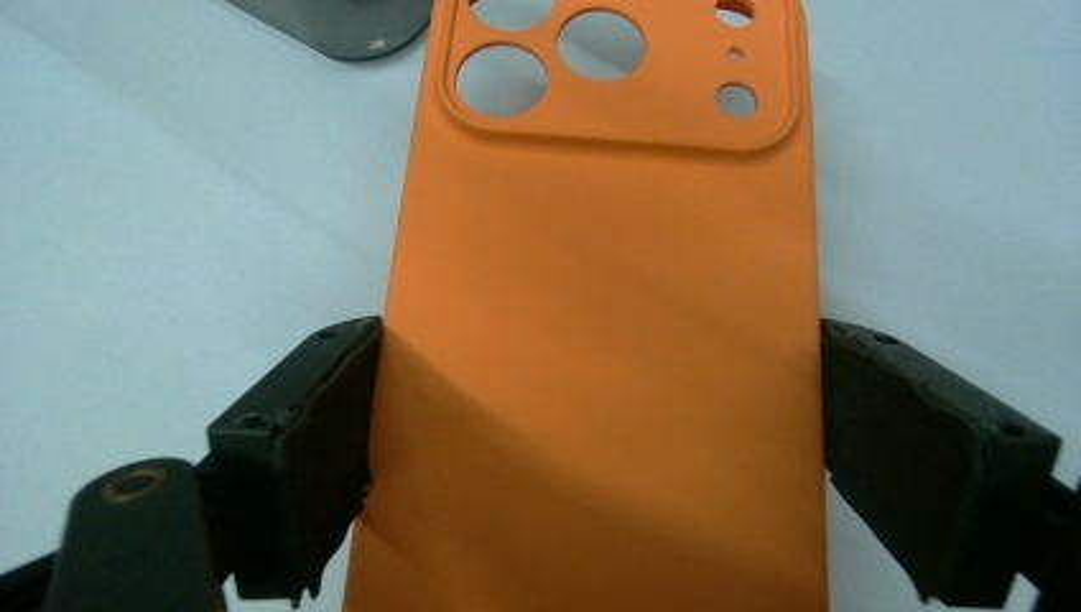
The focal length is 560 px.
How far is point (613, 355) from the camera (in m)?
0.080
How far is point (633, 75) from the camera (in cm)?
8.9
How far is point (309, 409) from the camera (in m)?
0.063
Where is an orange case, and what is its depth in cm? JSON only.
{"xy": [597, 427], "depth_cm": 7.8}
